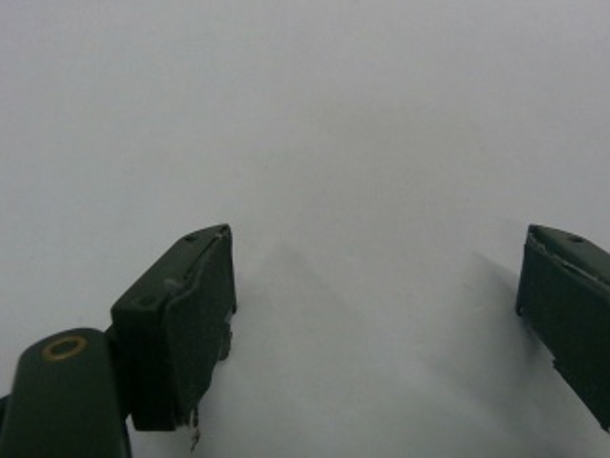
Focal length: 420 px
Does the spot at pixel column 2, row 65 or the spot at pixel column 338, row 401 sit farther from the camera? Answer in JSON.
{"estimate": "spot at pixel column 2, row 65"}
Does the spot at pixel column 580, row 25 or the spot at pixel column 84, row 231 sit farther from the camera? Answer in JSON.
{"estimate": "spot at pixel column 580, row 25"}
Does the spot at pixel column 23, row 58 or the spot at pixel column 399, row 394 sit farther from the camera? Answer in JSON.
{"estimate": "spot at pixel column 23, row 58"}
Tell me how far it is between the spot at pixel column 372, row 289 and the spot at pixel column 23, row 58. (in m) Answer in JSON.
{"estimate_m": 0.155}
need distance the spot at pixel column 84, row 231 to the spot at pixel column 338, row 401
(in m) Answer in JSON.
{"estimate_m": 0.087}
How far would I have to move to get from the spot at pixel column 399, row 394 to the spot at pixel column 2, row 65 in a straight line, in m? Answer in JSON.
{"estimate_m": 0.178}
From where this photo was taken, how far away is the spot at pixel column 372, row 289, in m? Answer in JSON.
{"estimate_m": 0.114}
